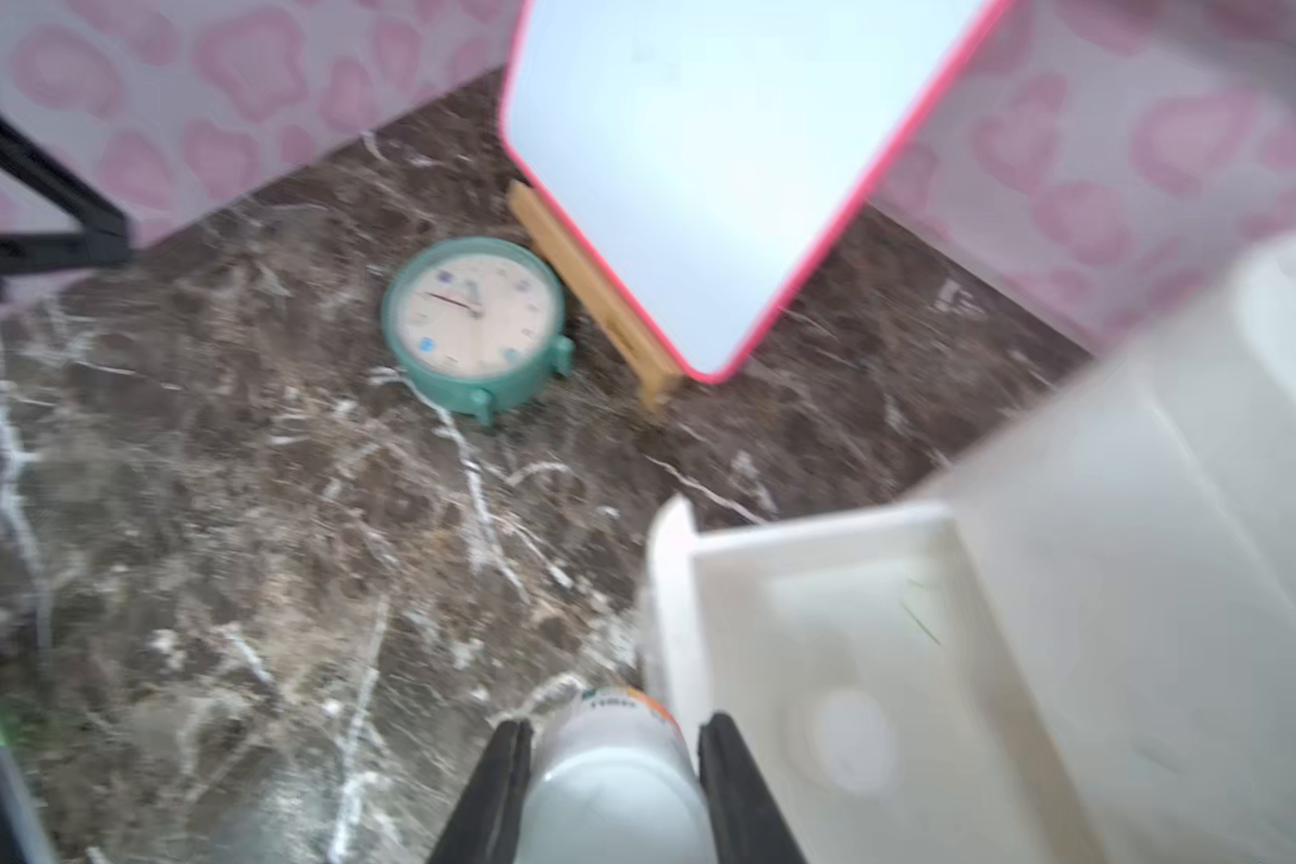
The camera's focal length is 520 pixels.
In this image, is the small green clock narrower than 3 inches? Write 1 for yes and 0 for no.
Answer:
0
Which has the lower depth value, the white-topped paint can or the small green clock?
Answer:
The white-topped paint can
distance from the small green clock near (475, 299) to the white-topped paint can near (614, 855)?
Answer:
Approx. 14.1 inches
